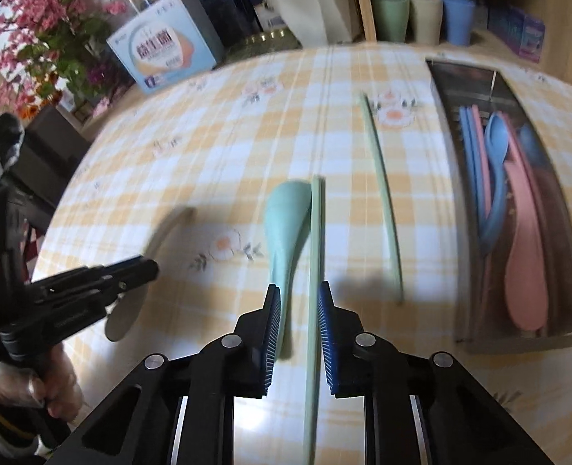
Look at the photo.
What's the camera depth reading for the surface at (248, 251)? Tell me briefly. That's 7.8 inches.
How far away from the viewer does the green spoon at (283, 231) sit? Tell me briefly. Its depth is about 7.0 inches.
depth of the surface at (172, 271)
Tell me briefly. Close to 8.4 inches.
